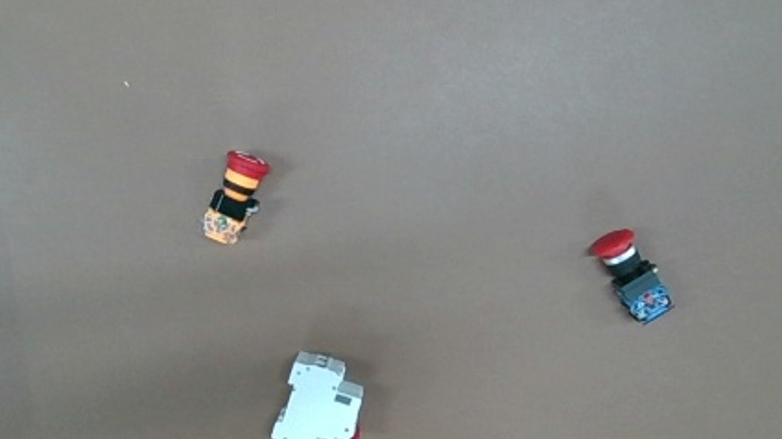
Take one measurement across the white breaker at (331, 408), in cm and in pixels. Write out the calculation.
Real size ~ 6.4 cm
Edge pixels: (288, 395), (358, 417)
Apparent size = sqrt((358 - 288)**2 + (417 - 395)**2) = 73 px
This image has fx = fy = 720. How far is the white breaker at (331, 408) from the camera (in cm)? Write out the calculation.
Depth = focal length * real size / apparent size = 720 * 6.4 / 73 = 63.1 cm
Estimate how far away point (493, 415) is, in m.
0.654
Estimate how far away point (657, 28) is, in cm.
61.7
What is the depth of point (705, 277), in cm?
63.7
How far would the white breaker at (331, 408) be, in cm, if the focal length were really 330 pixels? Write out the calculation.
Depth = focal length * real size / apparent size = 330 * 6.4 / 73 = 28.9 cm
